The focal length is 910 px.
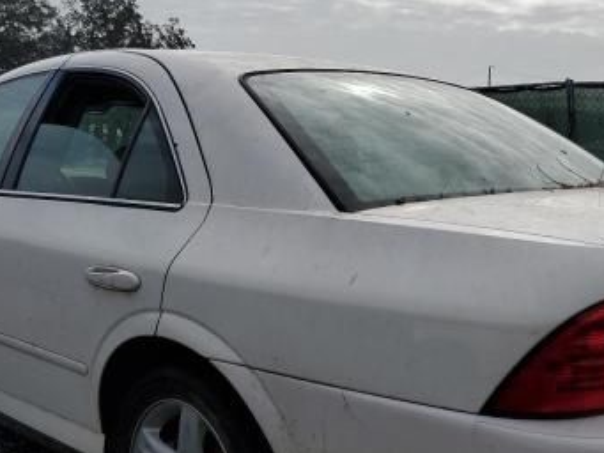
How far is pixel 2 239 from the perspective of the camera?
307cm

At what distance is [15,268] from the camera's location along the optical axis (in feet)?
9.77

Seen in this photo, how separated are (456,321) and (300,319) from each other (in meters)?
0.40

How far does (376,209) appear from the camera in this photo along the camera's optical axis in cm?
214

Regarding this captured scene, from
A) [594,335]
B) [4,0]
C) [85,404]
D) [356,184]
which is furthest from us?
[4,0]

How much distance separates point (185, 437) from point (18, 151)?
1362 mm

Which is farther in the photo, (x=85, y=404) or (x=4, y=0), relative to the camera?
(x=4, y=0)

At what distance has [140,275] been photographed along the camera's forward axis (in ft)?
8.07

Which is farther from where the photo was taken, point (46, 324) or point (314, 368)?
point (46, 324)

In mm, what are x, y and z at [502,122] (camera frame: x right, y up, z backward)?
(665, 344, -3005)

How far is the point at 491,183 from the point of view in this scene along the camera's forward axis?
2476 mm

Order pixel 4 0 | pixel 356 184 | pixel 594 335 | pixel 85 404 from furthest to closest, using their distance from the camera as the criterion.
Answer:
1. pixel 4 0
2. pixel 85 404
3. pixel 356 184
4. pixel 594 335

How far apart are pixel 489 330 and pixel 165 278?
3.16 feet

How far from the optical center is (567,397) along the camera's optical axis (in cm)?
170

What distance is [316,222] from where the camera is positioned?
7.01ft

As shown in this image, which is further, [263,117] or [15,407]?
[15,407]

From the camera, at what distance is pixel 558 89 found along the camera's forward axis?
7339 mm

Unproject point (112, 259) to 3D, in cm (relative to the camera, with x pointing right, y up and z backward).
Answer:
(-53, -9, -257)

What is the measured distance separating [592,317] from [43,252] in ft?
5.86

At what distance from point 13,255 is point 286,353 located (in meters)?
1.31

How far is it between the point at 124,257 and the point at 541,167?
1257 mm

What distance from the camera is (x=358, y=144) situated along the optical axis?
244cm

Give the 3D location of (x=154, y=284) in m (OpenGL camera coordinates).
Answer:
(-0.38, -0.15, -2.41)
